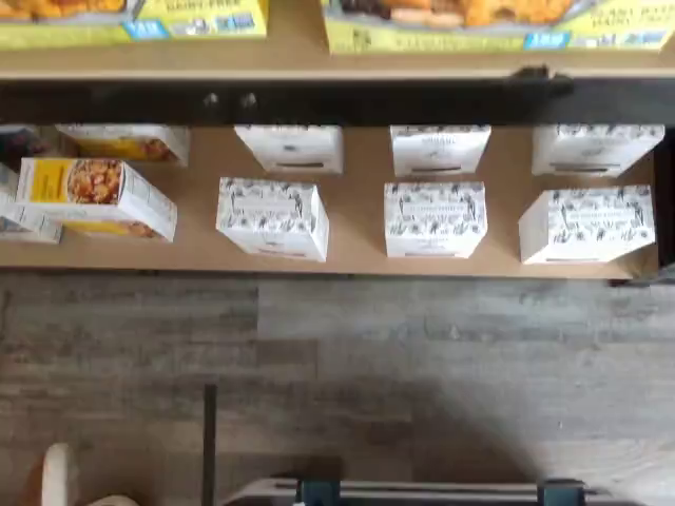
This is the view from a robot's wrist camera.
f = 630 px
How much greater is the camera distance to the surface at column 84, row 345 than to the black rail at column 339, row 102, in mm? About 705 mm
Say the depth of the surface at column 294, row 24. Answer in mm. About 314 mm
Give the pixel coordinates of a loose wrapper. Not in frame
